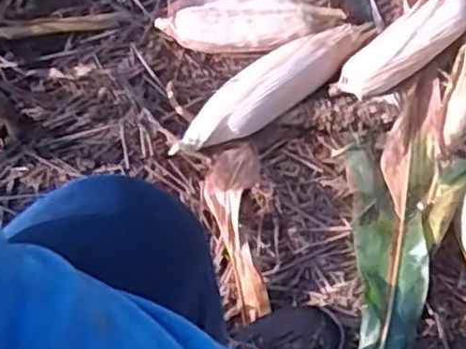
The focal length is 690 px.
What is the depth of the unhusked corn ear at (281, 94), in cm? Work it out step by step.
Endpoints: (174, 154), (358, 26)
Actual span ~ 29.6 cm
Span in pixels = sqrt((358 - 174)**2 + (154 - 26)**2) = 224 px
Distance from the camera = focal length * actual span / span in pixels = 690 * 29.6 / 224 = 91.2 cm
